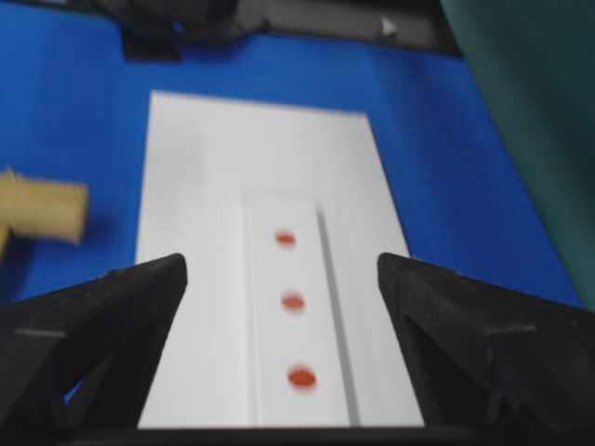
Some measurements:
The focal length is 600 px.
Is it the surface at column 407, row 229 or the surface at column 315, row 381 that's closer to the camera?
the surface at column 315, row 381

the depth at the surface at column 99, row 159? Give it in m.
about 0.514 metres

Please report the distance between the lens and the surface at column 168, row 404. Give it in m.
about 0.385 metres

Straight-line distance, the surface at column 99, row 159 to the surface at column 168, row 404? Give it in m.
about 0.232 metres

